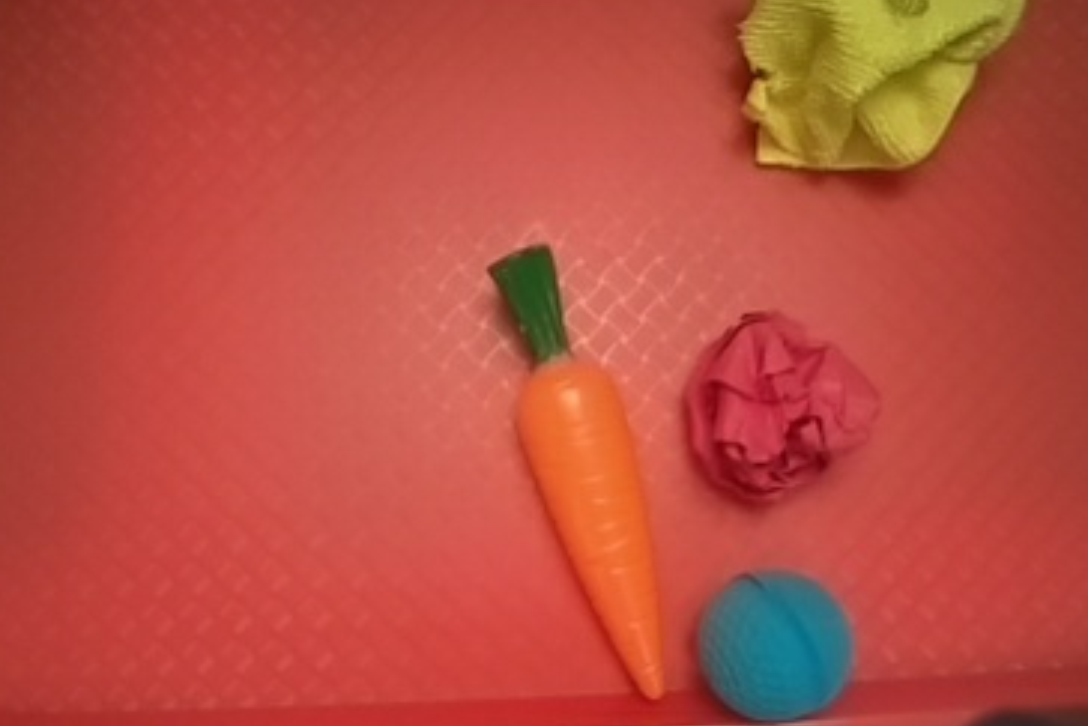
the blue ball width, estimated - 3.9 centimeters.
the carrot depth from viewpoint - 26.3 centimeters.
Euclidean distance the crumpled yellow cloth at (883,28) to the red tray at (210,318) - 20.0 centimeters.
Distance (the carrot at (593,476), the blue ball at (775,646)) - 6.5 centimeters.
